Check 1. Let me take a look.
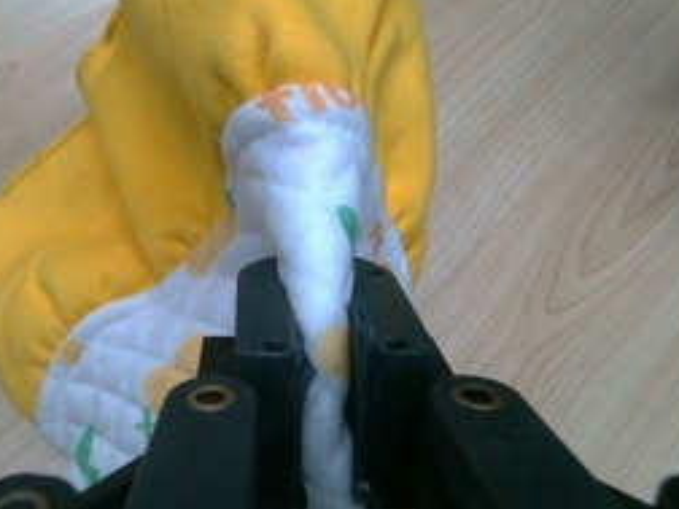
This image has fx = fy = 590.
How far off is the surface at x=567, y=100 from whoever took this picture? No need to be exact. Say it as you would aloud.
three hundred thirty-nine millimetres

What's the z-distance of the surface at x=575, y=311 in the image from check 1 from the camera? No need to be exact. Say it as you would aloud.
two hundred eighty-one millimetres

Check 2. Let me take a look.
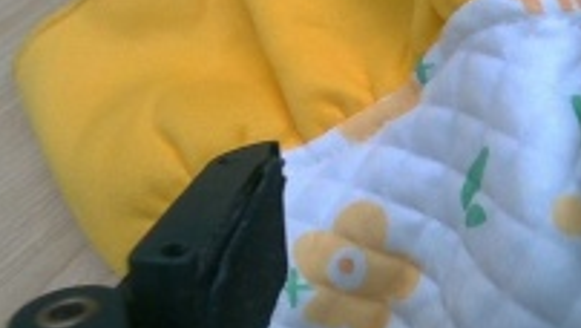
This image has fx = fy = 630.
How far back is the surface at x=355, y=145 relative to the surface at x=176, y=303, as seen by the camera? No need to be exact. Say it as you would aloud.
sixty-four millimetres

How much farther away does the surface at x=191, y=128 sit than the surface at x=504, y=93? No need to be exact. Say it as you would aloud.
sixty-seven millimetres

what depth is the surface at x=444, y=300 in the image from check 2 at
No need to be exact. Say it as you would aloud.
ninety-three millimetres

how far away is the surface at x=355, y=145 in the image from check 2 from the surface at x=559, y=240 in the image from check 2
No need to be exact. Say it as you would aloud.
sixty-three millimetres

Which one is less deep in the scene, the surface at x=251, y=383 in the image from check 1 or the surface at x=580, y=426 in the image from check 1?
the surface at x=251, y=383 in the image from check 1

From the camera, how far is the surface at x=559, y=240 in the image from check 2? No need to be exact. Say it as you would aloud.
seventy-seven millimetres

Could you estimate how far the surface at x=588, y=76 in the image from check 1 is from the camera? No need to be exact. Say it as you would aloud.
three hundred fifty millimetres

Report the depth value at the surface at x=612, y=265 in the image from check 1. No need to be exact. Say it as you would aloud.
two hundred ninety-six millimetres

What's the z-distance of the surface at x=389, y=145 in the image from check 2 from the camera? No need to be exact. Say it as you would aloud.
one hundred twenty-one millimetres

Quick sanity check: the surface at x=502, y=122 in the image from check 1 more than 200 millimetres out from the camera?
yes

